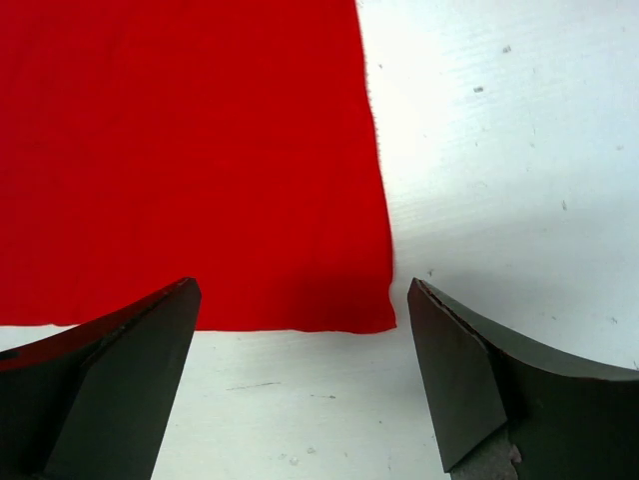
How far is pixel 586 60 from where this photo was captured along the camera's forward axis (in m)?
0.19

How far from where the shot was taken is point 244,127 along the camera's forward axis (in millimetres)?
224

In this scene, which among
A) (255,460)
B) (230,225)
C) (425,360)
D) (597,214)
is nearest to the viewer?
(425,360)

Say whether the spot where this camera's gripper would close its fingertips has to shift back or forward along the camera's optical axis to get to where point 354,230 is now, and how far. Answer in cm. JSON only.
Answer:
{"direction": "forward", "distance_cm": 7.2}

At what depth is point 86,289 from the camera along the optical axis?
0.863 feet

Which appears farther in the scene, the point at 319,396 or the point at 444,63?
the point at 319,396

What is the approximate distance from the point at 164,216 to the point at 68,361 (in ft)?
0.59

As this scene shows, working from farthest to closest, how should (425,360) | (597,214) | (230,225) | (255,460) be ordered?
(255,460)
(230,225)
(597,214)
(425,360)

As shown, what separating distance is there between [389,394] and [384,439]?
3.1cm

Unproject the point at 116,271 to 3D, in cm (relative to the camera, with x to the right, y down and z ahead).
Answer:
(-13.4, 1.7, 25.6)

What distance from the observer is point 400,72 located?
0.20m

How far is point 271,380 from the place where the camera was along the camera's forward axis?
0.815 ft

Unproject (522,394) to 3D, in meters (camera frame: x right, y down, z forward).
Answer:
(0.036, 0.026, 0.068)

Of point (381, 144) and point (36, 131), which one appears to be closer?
point (381, 144)

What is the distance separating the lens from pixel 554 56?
0.617 ft

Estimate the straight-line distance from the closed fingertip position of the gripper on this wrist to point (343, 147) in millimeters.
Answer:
98

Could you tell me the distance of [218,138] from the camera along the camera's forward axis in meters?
0.23

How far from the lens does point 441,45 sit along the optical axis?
197mm

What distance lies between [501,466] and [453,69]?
0.18 meters

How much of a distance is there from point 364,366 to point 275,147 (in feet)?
0.46

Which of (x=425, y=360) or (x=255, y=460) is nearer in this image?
(x=425, y=360)

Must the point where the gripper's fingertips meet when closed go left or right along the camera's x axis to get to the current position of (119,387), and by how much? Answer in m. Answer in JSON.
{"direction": "left", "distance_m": 0.041}

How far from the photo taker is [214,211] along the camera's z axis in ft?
0.78

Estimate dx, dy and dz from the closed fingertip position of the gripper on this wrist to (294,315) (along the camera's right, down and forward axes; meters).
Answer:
(-0.009, 0.025, 0.088)

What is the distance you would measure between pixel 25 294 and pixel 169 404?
0.22 m

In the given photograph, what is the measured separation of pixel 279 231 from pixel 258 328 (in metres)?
0.06

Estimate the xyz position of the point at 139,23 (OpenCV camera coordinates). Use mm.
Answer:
(-105, -129, 225)
